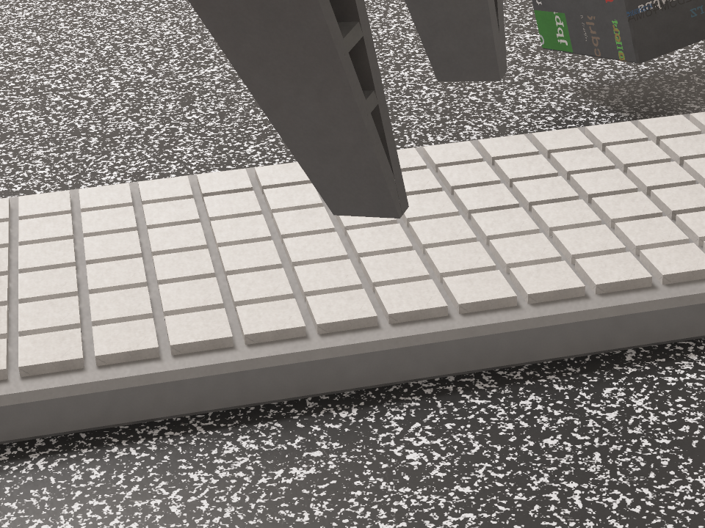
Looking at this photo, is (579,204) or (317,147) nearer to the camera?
(317,147)

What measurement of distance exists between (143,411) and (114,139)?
0.207 metres

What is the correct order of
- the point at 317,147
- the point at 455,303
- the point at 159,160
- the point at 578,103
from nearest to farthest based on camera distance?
the point at 317,147 → the point at 455,303 → the point at 159,160 → the point at 578,103

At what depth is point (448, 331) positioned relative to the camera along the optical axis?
368 mm

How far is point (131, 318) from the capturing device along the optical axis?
37.7 cm

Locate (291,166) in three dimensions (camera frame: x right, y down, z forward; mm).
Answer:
(-20, -32, 465)

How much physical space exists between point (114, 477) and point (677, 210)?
18.5 centimetres

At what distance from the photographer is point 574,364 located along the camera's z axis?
0.377 metres

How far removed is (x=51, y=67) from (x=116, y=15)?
78 millimetres

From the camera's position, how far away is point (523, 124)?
0.536 metres

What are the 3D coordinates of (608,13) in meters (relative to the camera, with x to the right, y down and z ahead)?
(0.092, -0.090, 0.512)

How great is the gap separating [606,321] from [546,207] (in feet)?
0.202

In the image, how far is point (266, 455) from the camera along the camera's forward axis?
13.60 inches

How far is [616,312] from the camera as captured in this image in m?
0.375

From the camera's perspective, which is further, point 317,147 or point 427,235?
point 427,235

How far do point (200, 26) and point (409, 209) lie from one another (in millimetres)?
274

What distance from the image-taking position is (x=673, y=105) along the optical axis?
546mm

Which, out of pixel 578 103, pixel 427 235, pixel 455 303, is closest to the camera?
pixel 455 303

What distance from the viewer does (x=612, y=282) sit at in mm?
381

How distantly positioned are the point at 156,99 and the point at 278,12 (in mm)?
371

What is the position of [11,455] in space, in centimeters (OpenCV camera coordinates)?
(-8.4, 4.7, 35.1)

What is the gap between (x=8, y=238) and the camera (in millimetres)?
425

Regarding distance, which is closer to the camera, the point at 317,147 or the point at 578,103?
the point at 317,147
